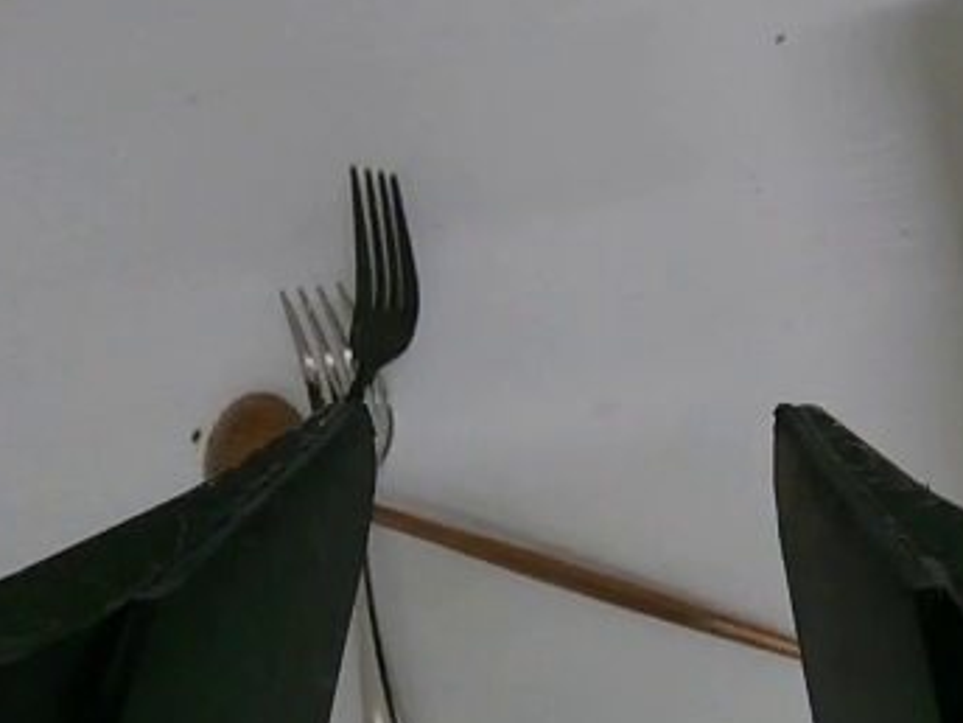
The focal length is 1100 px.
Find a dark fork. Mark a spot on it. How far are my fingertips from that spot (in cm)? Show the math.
Where the fingertips would meet: at (563, 427), depth ≈ 14.9 cm
Dark fork: at (384, 320), depth ≈ 34.2 cm
Ahead = object depth − fingertip depth = 34.2 − 14.9 = 19.3 cm
Right of the fingertips ≈ -6.3 cm
Down from the fingertips ≈ -1.2 cm
Total distance = √(ahead² + right² + down²) = √(19.3² + (-6.3)² + (-1.2)²) = 20.3 cm
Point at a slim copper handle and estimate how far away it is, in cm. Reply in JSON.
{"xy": [608, 587], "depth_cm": 33.3}
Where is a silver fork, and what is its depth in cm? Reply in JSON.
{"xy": [323, 346], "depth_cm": 35.2}
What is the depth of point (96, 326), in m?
0.369
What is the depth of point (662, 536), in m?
0.333
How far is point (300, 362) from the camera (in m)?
0.353
